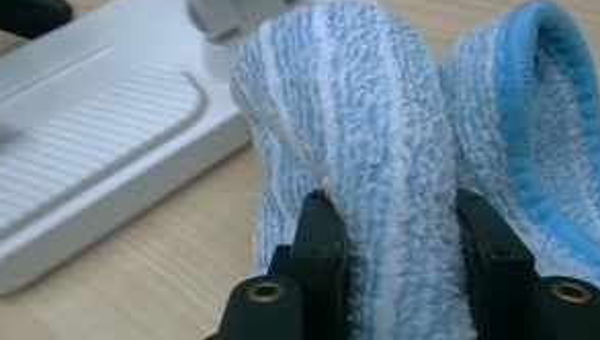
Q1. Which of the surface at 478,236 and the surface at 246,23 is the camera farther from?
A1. surface at 246,23

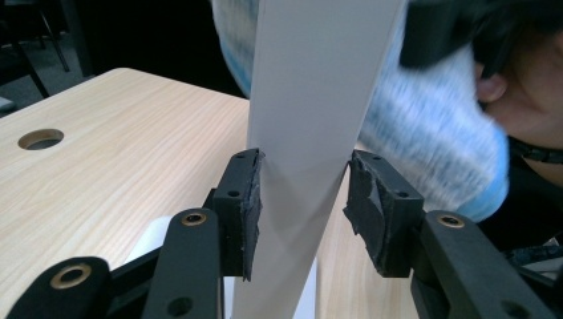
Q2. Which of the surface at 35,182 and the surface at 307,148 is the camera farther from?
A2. surface at 35,182

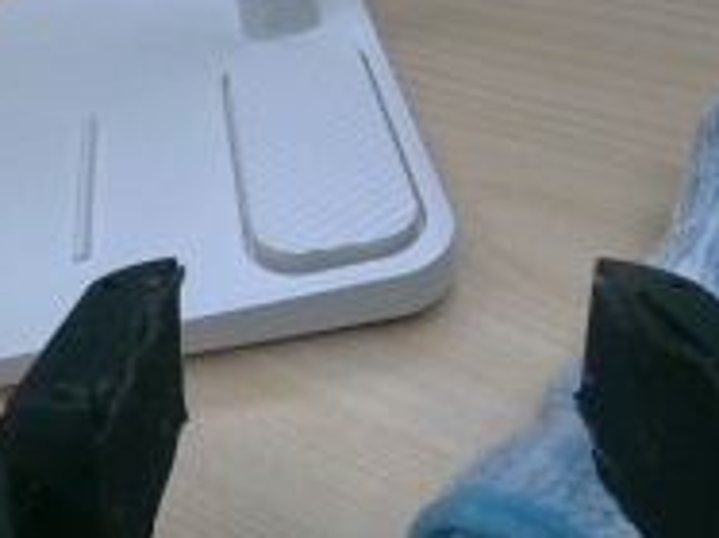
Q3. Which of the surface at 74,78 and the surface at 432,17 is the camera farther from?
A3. surface at 432,17

